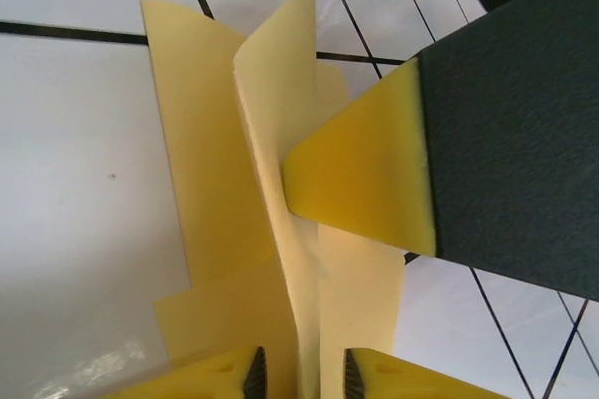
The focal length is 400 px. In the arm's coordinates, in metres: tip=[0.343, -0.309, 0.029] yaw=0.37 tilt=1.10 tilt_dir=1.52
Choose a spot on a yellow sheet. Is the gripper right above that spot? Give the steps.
Yellow sheet: pixel (284, 283)
Spot straight below the gripper: (258, 373)
Error right in the picture ≈ 0.006 m
Error up in the picture ≈ 0.028 m
Picture right, in the arm's axes = (cos(yaw), sin(yaw)) = (cos(0.37), sin(0.37)) = (0.932, 0.362)
Picture up, in the arm's axes = (-sin(yaw), cos(yaw)) = (-0.362, 0.932)
Move = error right × picture right + error up × picture up = 0.006 × (0.932, 0.362) + 0.028 × (-0.362, 0.932) = (-0.005, 0.028) m
Target = tip + move = (0.343, -0.309) + (-0.005, 0.028) = (0.338, -0.281) m
Length of the move = √((-0.005)² + 0.028²) = 0.028 m
Lined up (within 0.02 m)? 0.028 ≥ 0.02, so no
